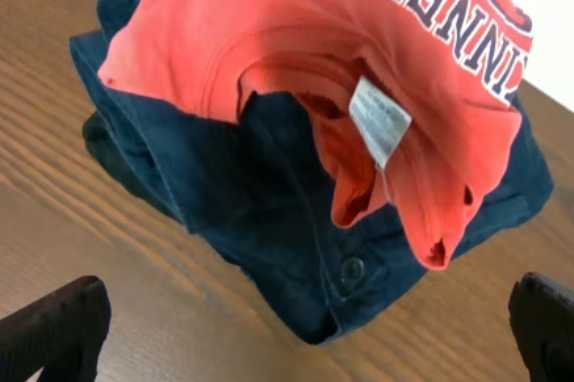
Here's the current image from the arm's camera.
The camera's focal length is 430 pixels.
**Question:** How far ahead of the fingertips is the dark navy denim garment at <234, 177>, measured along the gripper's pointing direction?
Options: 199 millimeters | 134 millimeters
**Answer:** 134 millimeters

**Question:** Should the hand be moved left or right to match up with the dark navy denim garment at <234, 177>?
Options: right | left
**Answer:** left

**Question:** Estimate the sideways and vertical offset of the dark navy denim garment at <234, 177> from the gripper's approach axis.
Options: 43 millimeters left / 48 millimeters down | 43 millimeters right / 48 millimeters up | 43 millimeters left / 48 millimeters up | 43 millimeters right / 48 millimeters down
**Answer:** 43 millimeters left / 48 millimeters down

